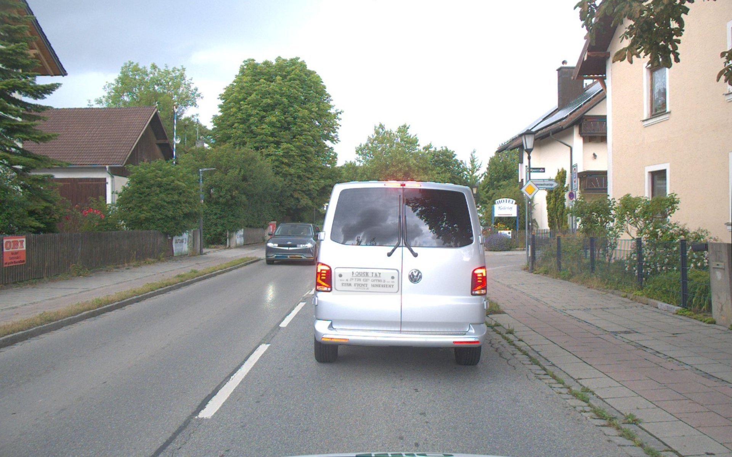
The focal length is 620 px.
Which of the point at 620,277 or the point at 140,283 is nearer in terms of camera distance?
the point at 620,277

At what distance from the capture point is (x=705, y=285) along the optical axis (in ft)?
33.2

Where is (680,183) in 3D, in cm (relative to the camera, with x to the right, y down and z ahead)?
(797, -102, 1590)

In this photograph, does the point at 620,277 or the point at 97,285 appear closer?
the point at 620,277

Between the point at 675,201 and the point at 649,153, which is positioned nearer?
the point at 675,201

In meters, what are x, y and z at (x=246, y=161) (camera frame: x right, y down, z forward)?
(-7.40, -3.56, 36.38)

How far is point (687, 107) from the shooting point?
15585 mm

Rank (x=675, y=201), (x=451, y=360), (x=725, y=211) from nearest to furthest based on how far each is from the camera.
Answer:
(x=451, y=360), (x=725, y=211), (x=675, y=201)

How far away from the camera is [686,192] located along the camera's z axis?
1567 cm

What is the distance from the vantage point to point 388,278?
20.2 feet

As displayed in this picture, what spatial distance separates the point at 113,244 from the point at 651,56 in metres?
16.7

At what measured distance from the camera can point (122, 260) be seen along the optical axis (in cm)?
1921

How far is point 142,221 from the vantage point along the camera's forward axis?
22.8m

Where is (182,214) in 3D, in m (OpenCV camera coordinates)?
(-7.20, -0.36, 23.44)

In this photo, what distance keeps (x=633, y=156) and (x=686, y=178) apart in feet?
9.10

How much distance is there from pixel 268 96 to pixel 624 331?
146ft

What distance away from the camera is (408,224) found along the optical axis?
6.16 m

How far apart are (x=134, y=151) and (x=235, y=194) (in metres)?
8.64

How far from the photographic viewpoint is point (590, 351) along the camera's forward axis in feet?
24.2

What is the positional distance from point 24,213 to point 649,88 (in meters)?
16.5

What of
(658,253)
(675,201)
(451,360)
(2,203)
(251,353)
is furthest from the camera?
(675,201)

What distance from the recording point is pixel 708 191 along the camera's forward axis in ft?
48.4

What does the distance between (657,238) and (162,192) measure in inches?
680
